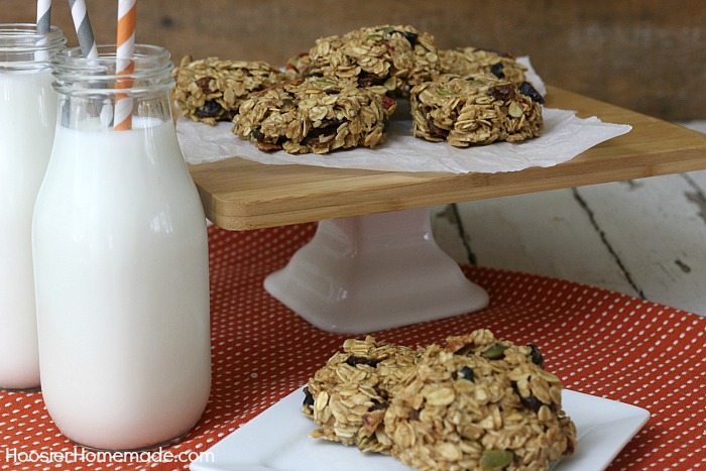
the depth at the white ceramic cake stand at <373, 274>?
29.7 in.
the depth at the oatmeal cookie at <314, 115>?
25.9 in.
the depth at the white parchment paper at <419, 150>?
26.6 in.
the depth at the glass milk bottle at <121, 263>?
22.3 in.
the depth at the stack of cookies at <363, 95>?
26.5 in.
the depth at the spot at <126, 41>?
22.1 in.
